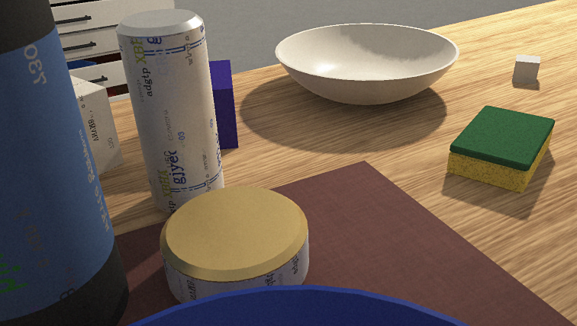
I want to know how far pixel (352, 194) is from the camera. In cm, please. Answer in a sentence.
I'd estimate 36.3 centimetres.
How far away does the sponge located at (501, 148) sit from the point where this was shot? In cm, please. Tell me briefly.
Looks like 36.4 centimetres.
Find the depth of the bowl located at (366, 61). In cm, please. Answer in a sentence.
It's about 58.4 centimetres away.
Hey, which is nearer the camera, the can located at (172, 103) or pixel (107, 265)? Answer in a sentence.
That would be pixel (107, 265).
If you measured from the camera, would pixel (112, 51) or pixel (493, 182) be closer? Tell me briefly.
Pixel (493, 182).
